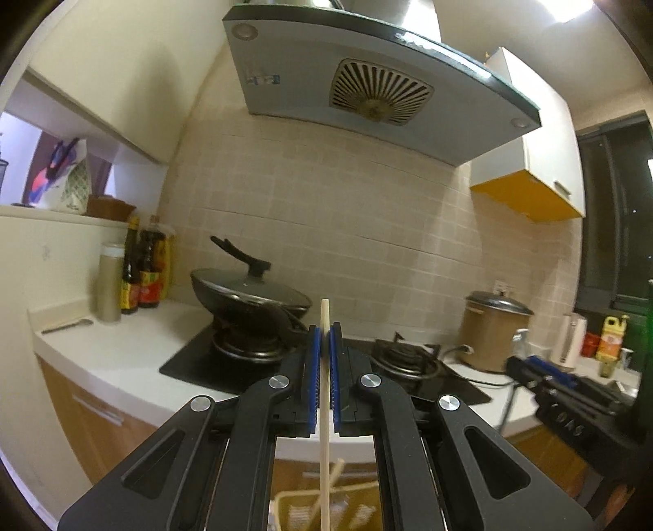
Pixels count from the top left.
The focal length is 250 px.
Operator: From the camera's point of view, which is nearer: the lidded wok at pixel (249, 294) or the extractor hood at pixel (379, 82)?
Robot: the lidded wok
Operator: Give me the depth of the white counter at pixel (122, 363).
Robot: about 32.6 cm
Operator: Which one's further back, the wooden chopstick at pixel (325, 428) or the spot at (349, 226)?
Robot: the spot at (349, 226)
Operator: How far are the white counter at pixel (122, 363) and the lidded wok at pixel (249, 294) from each other?
Robot: about 29.7 cm
